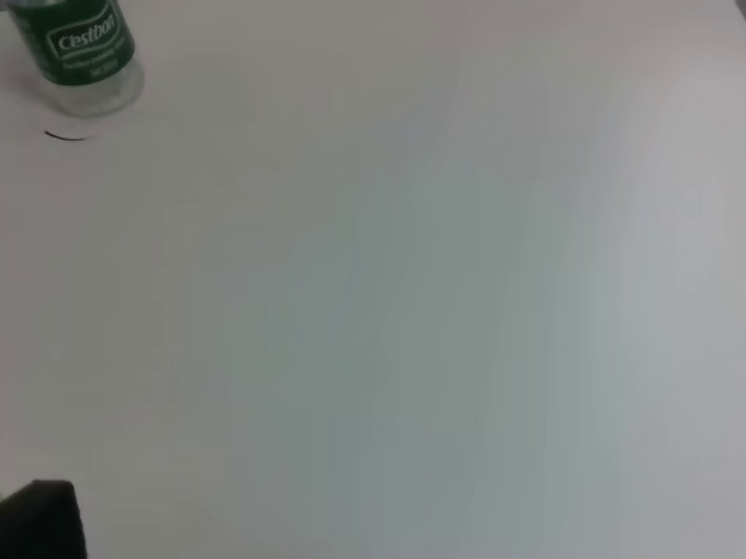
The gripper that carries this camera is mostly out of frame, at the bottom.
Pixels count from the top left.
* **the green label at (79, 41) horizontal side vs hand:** Left
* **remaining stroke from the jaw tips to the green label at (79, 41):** 15.1 inches
